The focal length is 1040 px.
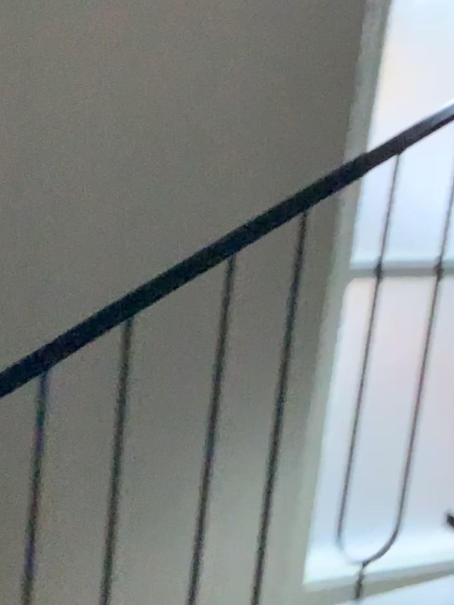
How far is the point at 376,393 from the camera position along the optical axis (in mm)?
2588

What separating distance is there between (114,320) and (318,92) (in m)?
0.59

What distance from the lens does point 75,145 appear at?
71.6 inches

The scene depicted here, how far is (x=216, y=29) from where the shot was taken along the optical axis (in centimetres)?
187

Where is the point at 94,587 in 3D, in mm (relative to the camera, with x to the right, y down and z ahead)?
(-268, 578, 2112)

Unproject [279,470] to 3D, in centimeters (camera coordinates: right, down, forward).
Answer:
(11, 36, 225)

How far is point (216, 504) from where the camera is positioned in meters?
2.18

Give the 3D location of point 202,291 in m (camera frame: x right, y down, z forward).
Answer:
(-0.05, -0.02, 1.99)

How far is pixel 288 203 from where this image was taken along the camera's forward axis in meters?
1.74

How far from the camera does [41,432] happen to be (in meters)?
1.96

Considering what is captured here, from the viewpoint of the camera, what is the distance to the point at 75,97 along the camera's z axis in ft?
5.87

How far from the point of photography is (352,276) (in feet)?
6.19

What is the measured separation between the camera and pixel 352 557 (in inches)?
104
